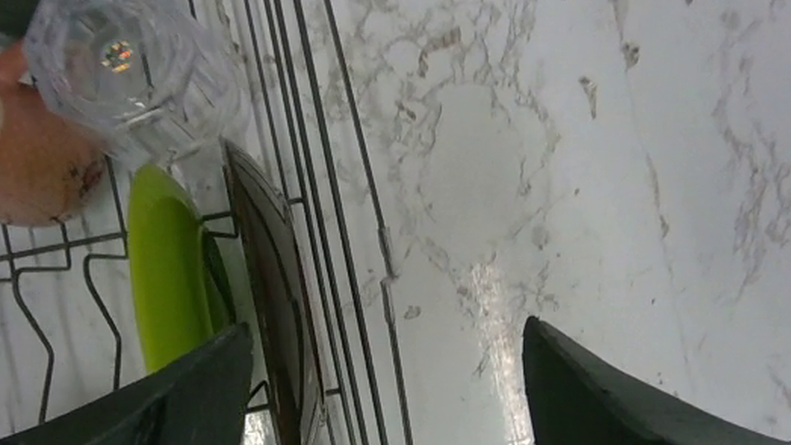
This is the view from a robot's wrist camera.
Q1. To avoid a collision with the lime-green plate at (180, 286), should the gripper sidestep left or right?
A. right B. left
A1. A

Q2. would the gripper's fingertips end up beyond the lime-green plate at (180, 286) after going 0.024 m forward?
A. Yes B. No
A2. B

